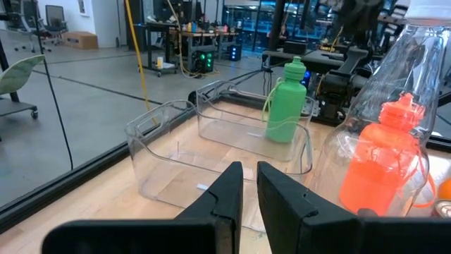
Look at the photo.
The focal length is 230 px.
**In end-effector terms, how much left/right and up/down until the tool tip points at the white cap located at (426,13)? In inches, please.**
right 4.8 and up 3.0

**find the forward offset of the white cap located at (426,13) from the fingertips along the tool axis
In inches, please.**
2.8

**How much space is there between your fingertips and the green bottle located at (287,98)? In inches, please.**
16.5

